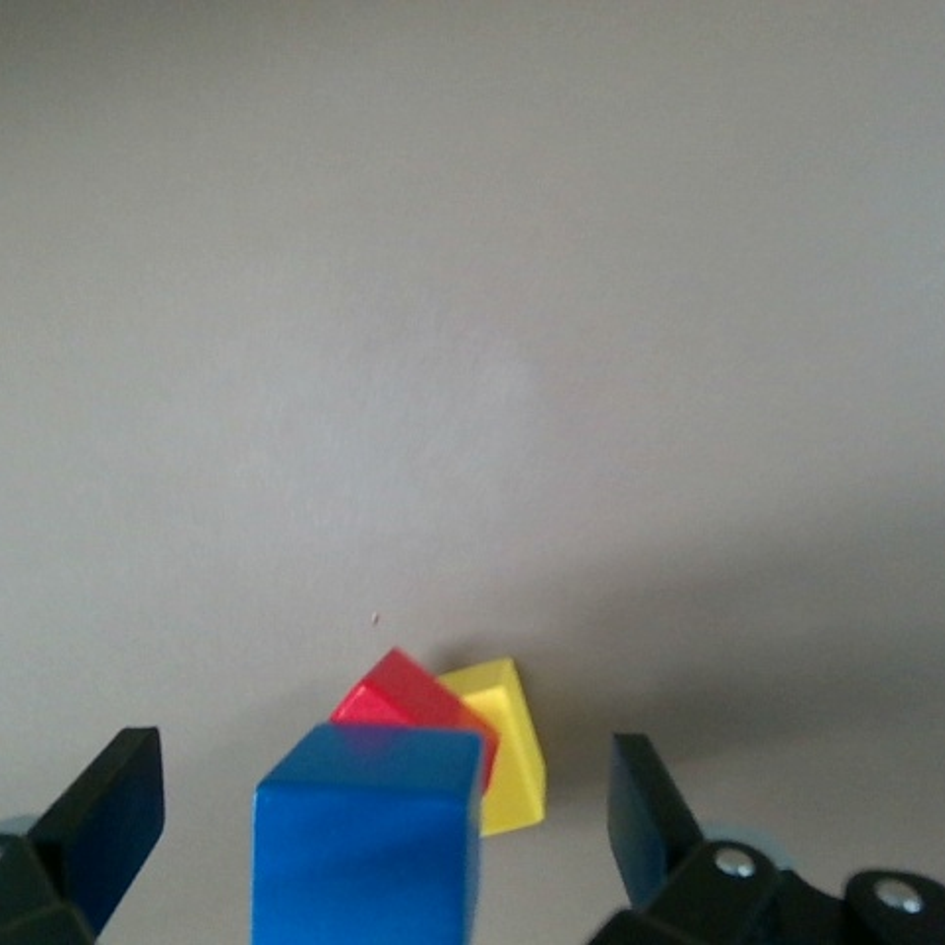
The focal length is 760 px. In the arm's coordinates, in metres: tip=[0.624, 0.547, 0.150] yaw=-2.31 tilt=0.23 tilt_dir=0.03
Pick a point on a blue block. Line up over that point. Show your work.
Blue block: at (371, 837)
Going straight down, the gripper lands at: (393, 752)
Offset right in the image ≈ -0.002 m
Offset up in the image ≈ -0.014 m
Image right, in the arm's axes = (cos(yaw), sin(yaw)) = (cos(-2.31), sin(-2.31)) = (-0.674, -0.739)
Image up, in the arm's axes = (-sin(yaw), cos(yaw)) = (0.739, -0.674)
Move = offset right × image right + offset up × image up = -0.002 × (-0.674, -0.739) + (-0.014) × (0.739, -0.674) = (-0.009, 0.011) m
Goal = tip + move = (0.624, 0.547) + (-0.009, 0.011) = (0.615, 0.558) m
Distance to move = √((-0.009)² + 0.011²) = 0.014 m
Lined up before moving (within 0.02 m)? 0.014 < 0.02, so yes
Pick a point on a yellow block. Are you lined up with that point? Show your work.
Yellow block: at (508, 745)
Going straight down, the gripper lands at: (393, 752)
Offset right in the image ≈ 0.016 m
Offset up in the image ≈ -0.030 m
Image right, in the arm's axes = (cos(yaw), sin(yaw)) = (cos(-2.31), sin(-2.31)) = (-0.674, -0.739)
Image up, in the arm's axes = (-sin(yaw), cos(yaw)) = (0.739, -0.674)
Move = offset right × image right + offset up × image up = 0.016 × (-0.674, -0.739) + (-0.030) × (0.739, -0.674) = (-0.033, 0.008) m
Goal = tip + move = (0.624, 0.547) + (-0.033, 0.008) = (0.591, 0.555) m
Distance to move = √((-0.033)² + 0.008²) = 0.034 m
Lined up (within 0.02 m)? 0.034 ≥ 0.02, so no
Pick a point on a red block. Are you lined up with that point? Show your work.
Red block: at (402, 701)
Going straight down, the gripper lands at: (393, 752)
Offset right in the image ≈ -0.012 m
Offset up in the image ≈ -0.006 m, ignoring height (the point only appears above the landing spot because of the viewpoint)
Image right, in the arm's axes = (cos(yaw), sin(yaw)) = (cos(-2.31), sin(-2.31)) = (-0.674, -0.739)
Image up, in the arm's axes = (-sin(yaw), cos(yaw)) = (0.739, -0.674)
Move = offset right × image right + offset up × image up = -0.012 × (-0.674, -0.739) + (-0.006) × (0.739, -0.674) = (0.004, 0.013) m
Goal = tip + move = (0.624, 0.547) + (0.004, 0.013) = (0.628, 0.560) m
Distance to move = √(0.004² + 0.013²) = 0.014 m
Lined up (within 0.02 m)? 0.014 < 0.02, so yes
